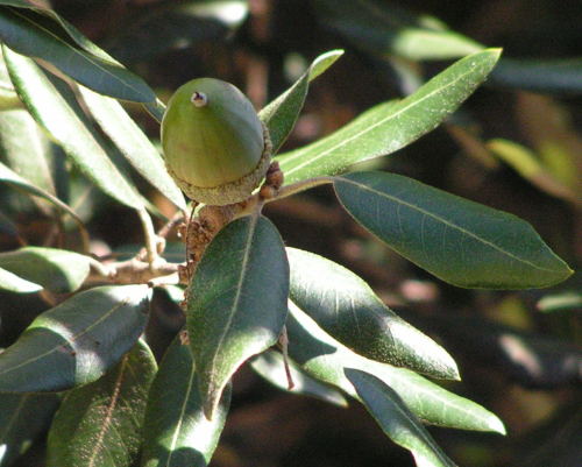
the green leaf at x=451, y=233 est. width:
0.012 meters.
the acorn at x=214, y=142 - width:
0.015 meters.
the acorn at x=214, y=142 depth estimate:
0.200 meters.
